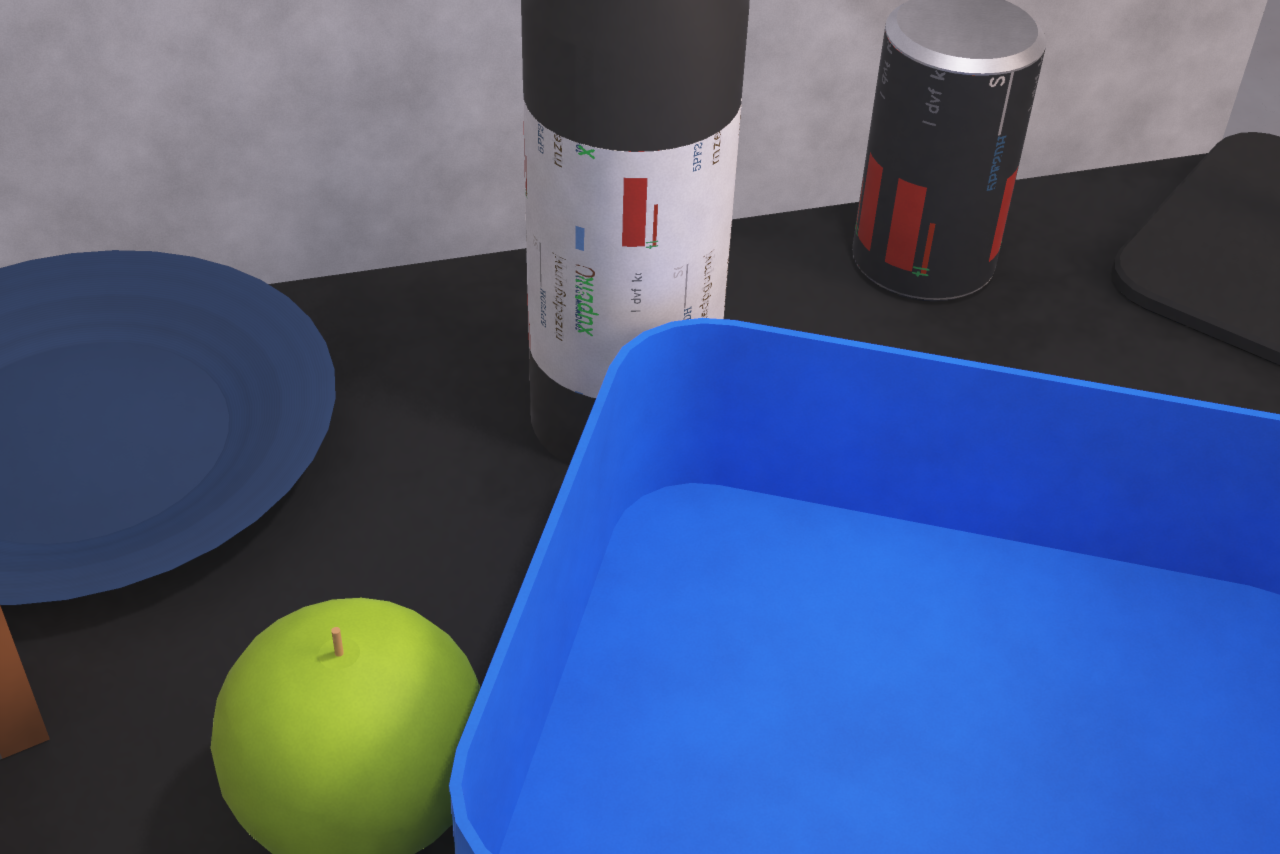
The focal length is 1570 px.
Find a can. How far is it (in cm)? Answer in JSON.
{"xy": [945, 144], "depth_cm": 64.9}
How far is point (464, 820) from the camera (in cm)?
40.6
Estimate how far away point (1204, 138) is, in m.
1.104
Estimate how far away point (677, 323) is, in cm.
55.9
